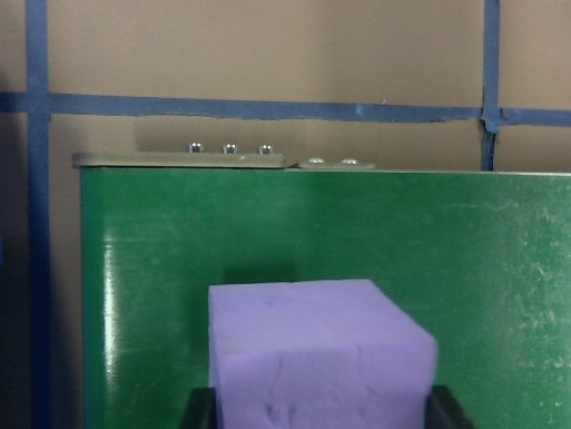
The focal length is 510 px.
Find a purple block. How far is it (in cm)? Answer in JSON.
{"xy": [323, 369], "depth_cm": 13.1}
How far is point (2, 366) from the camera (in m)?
0.257
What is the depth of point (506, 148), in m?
0.295
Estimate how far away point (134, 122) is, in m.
0.262
